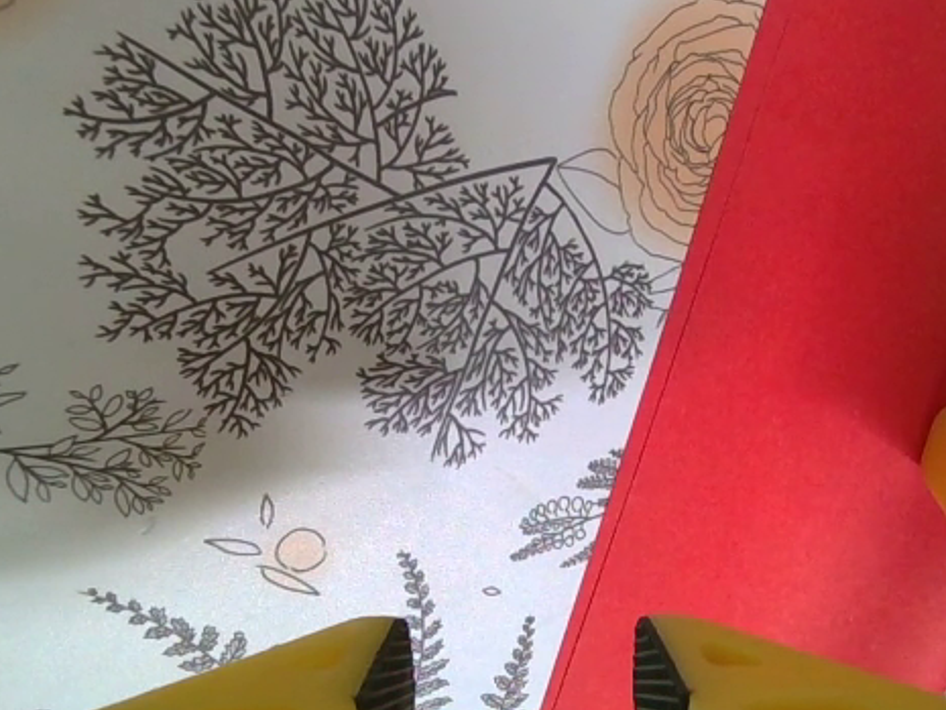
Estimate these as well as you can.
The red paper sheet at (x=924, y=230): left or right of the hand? right
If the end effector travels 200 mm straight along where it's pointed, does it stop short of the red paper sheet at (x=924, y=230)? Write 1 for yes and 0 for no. 0
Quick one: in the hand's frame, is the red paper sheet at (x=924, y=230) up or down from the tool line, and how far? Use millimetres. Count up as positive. +30
